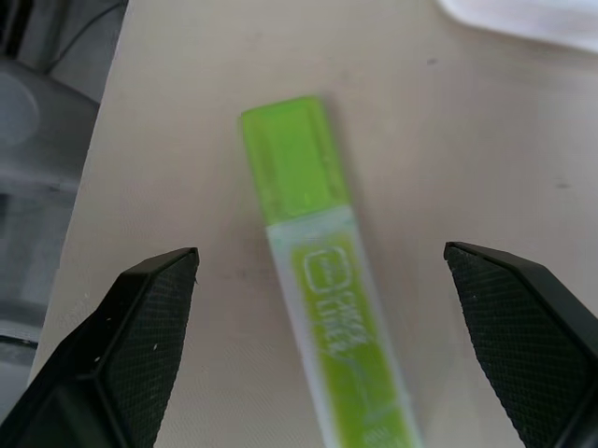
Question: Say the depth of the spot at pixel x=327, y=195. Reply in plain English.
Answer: The image puts the spot at pixel x=327, y=195 at a depth of 10.9 centimetres.

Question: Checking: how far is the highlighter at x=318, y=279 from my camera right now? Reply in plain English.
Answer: Measured from the camera, the highlighter at x=318, y=279 is 10.3 centimetres away.

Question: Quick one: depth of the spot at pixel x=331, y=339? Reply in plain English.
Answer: The spot at pixel x=331, y=339 has a depth from the camera of 10.0 centimetres.

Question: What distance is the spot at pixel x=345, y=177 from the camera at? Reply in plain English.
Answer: The distance between the camera and the spot at pixel x=345, y=177 comes out to 11.5 centimetres.

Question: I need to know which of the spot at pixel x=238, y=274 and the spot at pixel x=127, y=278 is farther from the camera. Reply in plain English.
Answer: Checking the spot at pixel x=238, y=274 against the spot at pixel x=127, y=278, the farther from the camera turns out to be the spot at pixel x=238, y=274.

